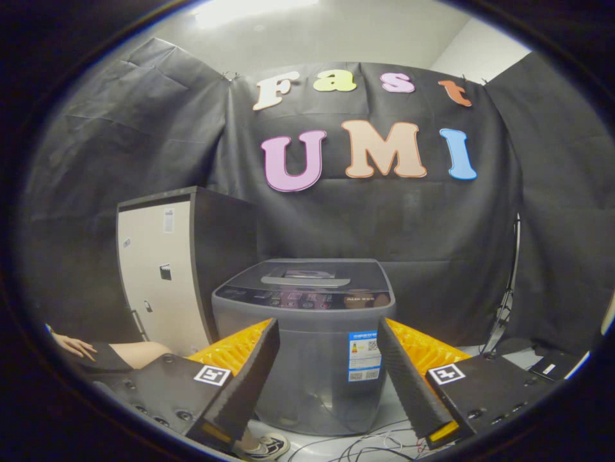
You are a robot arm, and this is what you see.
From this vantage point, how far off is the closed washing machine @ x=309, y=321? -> Close to 31.1 centimetres.
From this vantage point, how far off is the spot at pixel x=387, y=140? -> Close to 73.7 centimetres.
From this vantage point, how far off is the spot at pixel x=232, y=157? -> Close to 88.9 centimetres.
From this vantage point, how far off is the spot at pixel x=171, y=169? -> Close to 72.2 centimetres.
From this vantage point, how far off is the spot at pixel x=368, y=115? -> Close to 75.6 centimetres.
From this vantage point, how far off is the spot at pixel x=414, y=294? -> Close to 71.6 centimetres.
